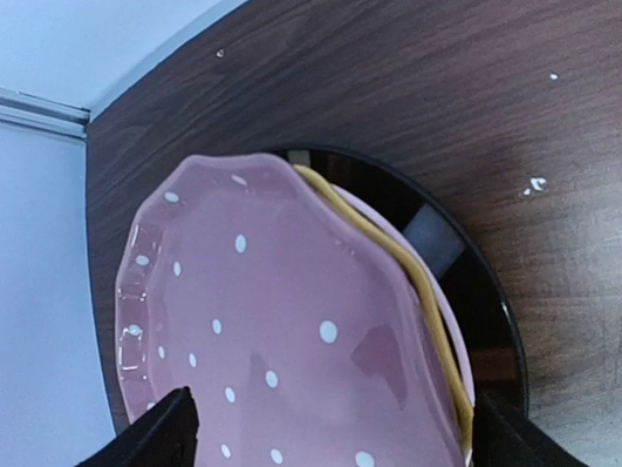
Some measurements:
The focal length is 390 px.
The pink plate at (x=258, y=302) sits 0.058 metres from the gripper's fingertips.
